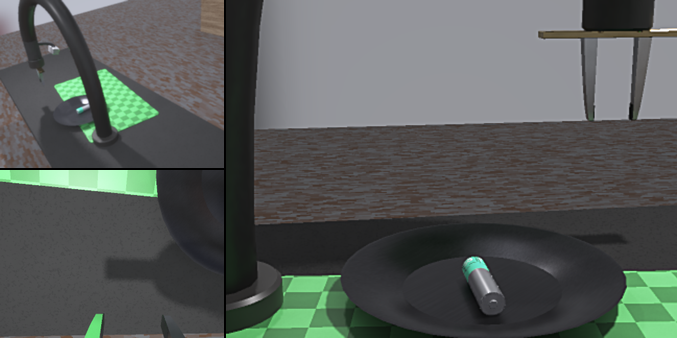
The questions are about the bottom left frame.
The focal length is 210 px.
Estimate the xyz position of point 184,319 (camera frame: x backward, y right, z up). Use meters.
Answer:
(-0.259, 0.093, -0.084)

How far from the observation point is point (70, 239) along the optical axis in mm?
233

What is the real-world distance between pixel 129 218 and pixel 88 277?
0.084 metres

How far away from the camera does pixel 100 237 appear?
0.231 metres

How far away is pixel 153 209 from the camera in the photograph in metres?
0.218

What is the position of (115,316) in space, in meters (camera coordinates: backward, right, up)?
(-0.262, 0.005, -0.080)

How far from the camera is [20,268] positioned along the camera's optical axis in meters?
0.247

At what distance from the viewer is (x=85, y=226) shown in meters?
0.227

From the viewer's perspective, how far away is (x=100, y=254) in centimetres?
23.7

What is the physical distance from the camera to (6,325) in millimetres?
274

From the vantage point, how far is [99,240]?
0.232m

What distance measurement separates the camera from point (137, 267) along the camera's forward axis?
0.240 m

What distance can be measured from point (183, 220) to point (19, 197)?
0.168m

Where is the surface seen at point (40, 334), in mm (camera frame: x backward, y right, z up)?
(-276, -94, -106)
